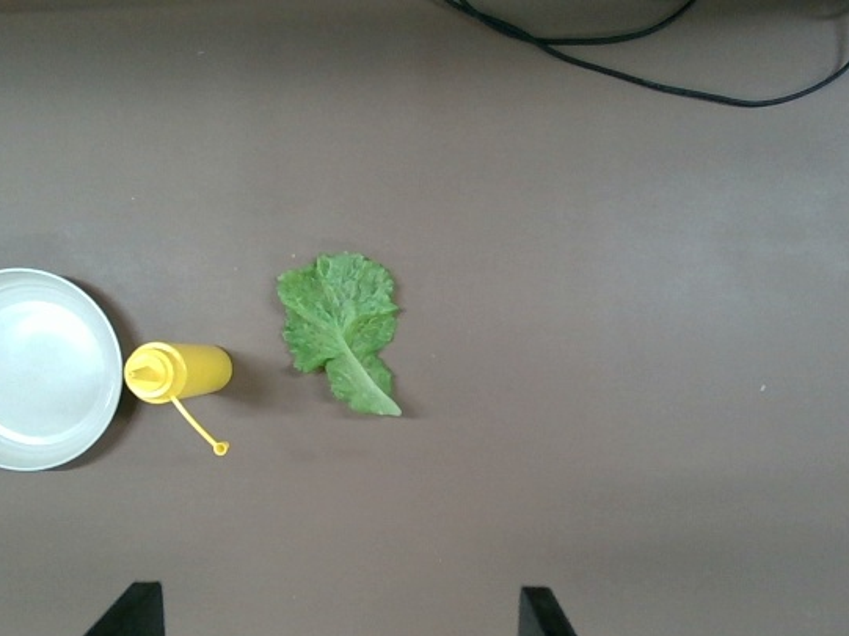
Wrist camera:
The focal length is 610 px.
Input: Which way should you move, and how far in each direction, so you point directly at the yellow squeeze bottle? (Unit: millimetres) Roughly is fine.
Output: 138 millimeters to the left; 35 millimeters up
Input: Measured only along the gripper's pointing direction, how far away from the fingertips is the yellow squeeze bottle? (Unit: millimetres) Roughly is fine.
Output: 259 millimeters
Input: vertical distance from gripper axis to the lettuce leaf (end-effector frame)? (Unit: millimetres) Roughly is fine.
Output: 81 millimeters up
Input: Operator check: the lettuce leaf left or right of TCP?
Output: left
Input: The lettuce leaf: how far in front of the fingers, along the direction the hand points? (Unit: millimetres) Roughly is fine.
Output: 430 millimeters
